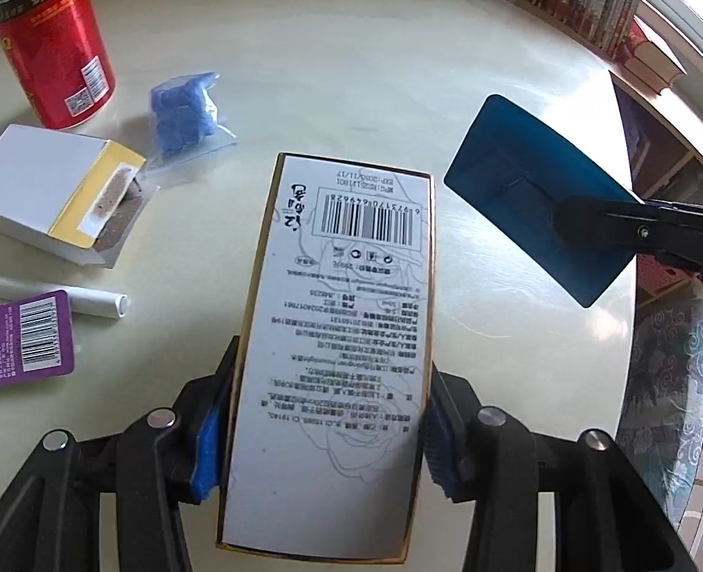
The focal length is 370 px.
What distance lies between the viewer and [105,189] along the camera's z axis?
0.14 m

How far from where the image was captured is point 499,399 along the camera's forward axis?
0.572ft

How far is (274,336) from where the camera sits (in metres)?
0.09

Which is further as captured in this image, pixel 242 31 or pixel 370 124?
pixel 242 31

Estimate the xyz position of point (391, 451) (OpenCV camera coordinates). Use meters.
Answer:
(0.010, 0.040, 0.082)

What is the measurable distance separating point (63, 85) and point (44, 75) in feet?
0.05

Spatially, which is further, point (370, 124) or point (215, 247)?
point (370, 124)

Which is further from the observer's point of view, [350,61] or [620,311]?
[350,61]

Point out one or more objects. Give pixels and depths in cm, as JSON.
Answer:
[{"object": "red can", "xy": [54, 45], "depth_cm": 12.5}, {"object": "tall white gold-edged carton", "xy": [338, 341], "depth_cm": 8.8}, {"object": "white tube", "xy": [95, 302], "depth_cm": 14.5}, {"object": "blue bag", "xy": [186, 108], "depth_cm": 18.0}]

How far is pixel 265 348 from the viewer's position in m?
0.09

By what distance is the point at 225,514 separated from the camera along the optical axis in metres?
0.07

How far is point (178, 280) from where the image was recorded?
166mm

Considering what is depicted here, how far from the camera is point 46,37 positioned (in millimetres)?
116

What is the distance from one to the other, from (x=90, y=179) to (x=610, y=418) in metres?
0.32

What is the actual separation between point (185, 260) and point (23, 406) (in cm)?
12.0

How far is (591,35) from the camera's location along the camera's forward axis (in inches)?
16.32

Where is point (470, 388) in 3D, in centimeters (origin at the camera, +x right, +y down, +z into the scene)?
(3.1, 2.7, 9.2)

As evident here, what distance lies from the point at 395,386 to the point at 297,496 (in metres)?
0.04
